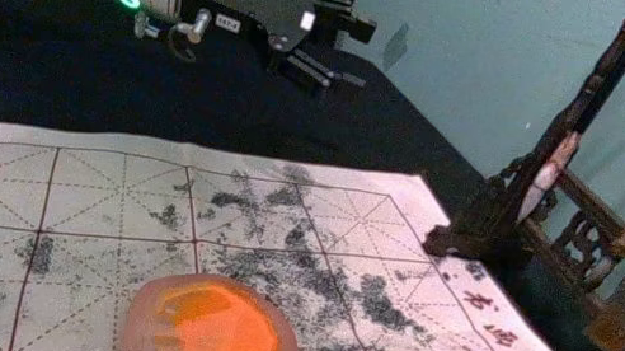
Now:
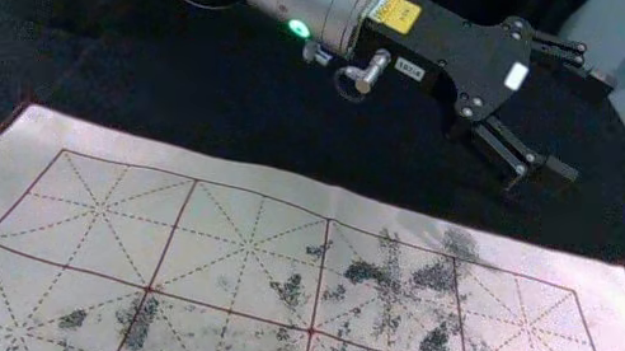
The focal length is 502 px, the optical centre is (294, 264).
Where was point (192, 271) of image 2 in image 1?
[77, 214]
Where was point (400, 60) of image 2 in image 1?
[219, 16]
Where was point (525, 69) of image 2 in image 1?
[312, 16]
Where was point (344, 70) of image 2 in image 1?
[176, 27]
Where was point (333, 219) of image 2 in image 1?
[190, 166]
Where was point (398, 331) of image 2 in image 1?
[265, 234]
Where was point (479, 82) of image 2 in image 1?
[282, 25]
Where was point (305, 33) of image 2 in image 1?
[136, 4]
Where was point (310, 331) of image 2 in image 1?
[194, 241]
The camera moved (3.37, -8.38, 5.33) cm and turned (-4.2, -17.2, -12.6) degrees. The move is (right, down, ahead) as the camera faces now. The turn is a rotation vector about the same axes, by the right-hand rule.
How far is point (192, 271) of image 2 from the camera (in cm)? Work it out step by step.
Match in image 1: (77, 214)
Lens distortion: small
With the camera's turn undone = (77, 214) rotated by (4.2, 17.2, 12.6) degrees = (256, 154)
Shift in y = 154 - 271 = -117 px
Pixels from centre = 154 - 264 = -110 px
Depth = (focal length * move down - pixels from centre * move ahead) / shift = (502 * (-8.38) - (-110) * 5.33) / (-117) = (-4206.76 - (-586.3)) / (-117) = -3620.46 / (-117) = 30.9 cm
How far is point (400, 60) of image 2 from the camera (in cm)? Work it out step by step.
Match in image 1: (219, 16)
Lens distortion: small
With the camera's turn undone = (219, 16) rotated by (4.2, 17.2, 12.6) degrees = (434, -30)
Shift in y = -30 - 60 = -90 px
Pixels from centre = -30 - 264 = -294 px
Depth = (focal length * move down - pixels from centre * move ahead) / shift = (502 * (-8.38) - (-294) * 5.33) / (-90) = (-4206.76 - (-1567.02)) / (-90) = -2639.74 / (-90) = 29.3 cm
